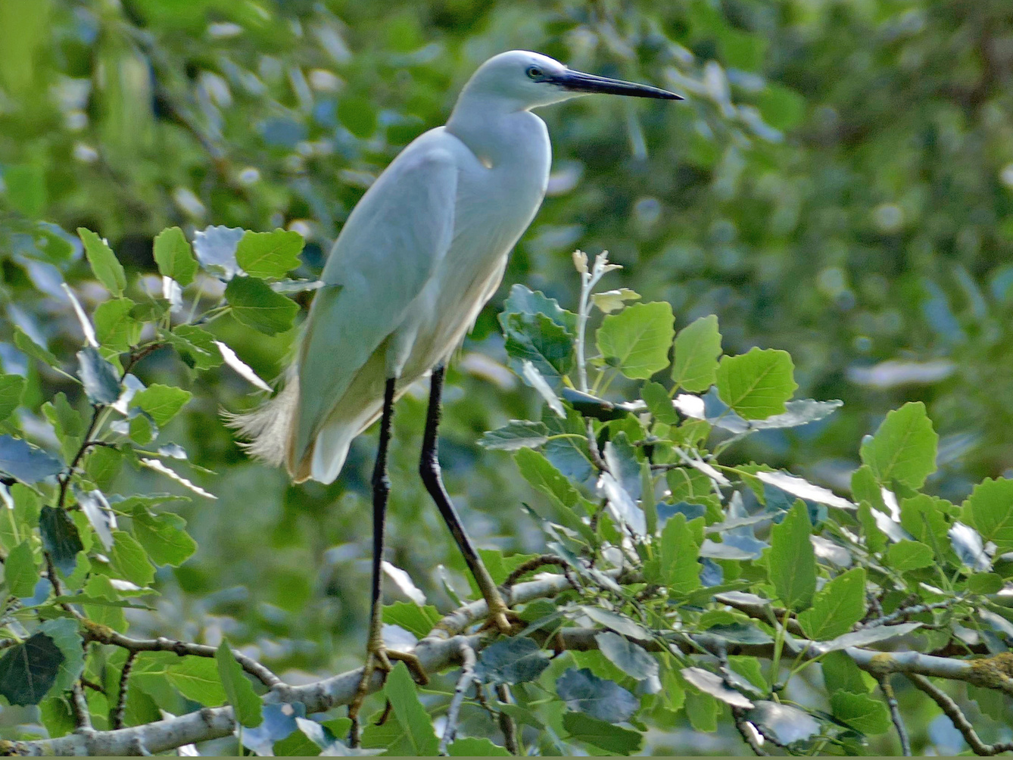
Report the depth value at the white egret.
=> 46.4in
